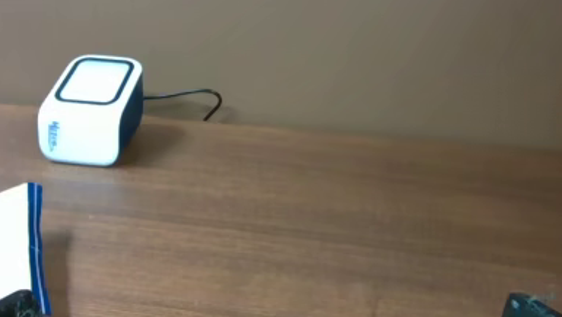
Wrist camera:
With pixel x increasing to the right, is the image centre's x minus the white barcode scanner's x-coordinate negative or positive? positive
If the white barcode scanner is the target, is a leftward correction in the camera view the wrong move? no
